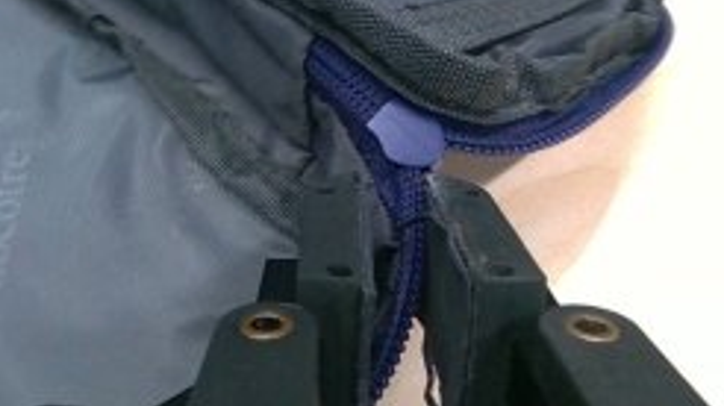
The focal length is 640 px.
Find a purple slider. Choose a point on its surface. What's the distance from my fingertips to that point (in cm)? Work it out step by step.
Where the fingertips would meet: at (393, 239), depth ≈ 11.4 cm
Purple slider: at (407, 133), depth ≈ 10.7 cm
Forward = object depth − fingertip depth = 10.7 − 11.4 = -0.7 cm
Right of the fingertips ≈ 0.2 cm
Down from the fingertips ≈ -1.8 cm
Distance = √(forward² + right² + down²) = √((-0.7)² + 0.2² + (-1.8)²) = 1.9 cm
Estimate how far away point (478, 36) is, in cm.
11.3
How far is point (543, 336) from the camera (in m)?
0.07
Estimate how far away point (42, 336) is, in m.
0.11
